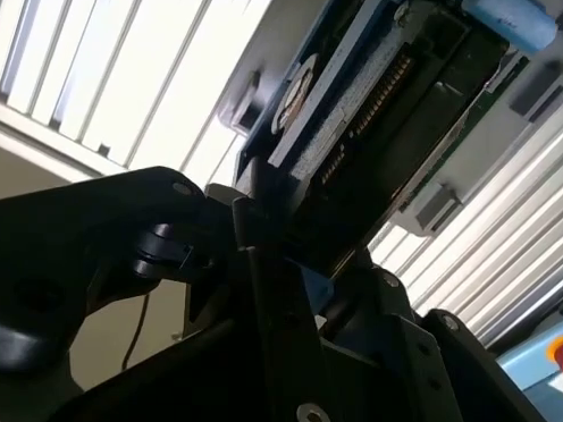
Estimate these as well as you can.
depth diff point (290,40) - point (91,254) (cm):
23.4
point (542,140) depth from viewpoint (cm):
35.6
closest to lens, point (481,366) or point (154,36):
point (481,366)
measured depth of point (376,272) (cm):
12.5
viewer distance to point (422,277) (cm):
42.0
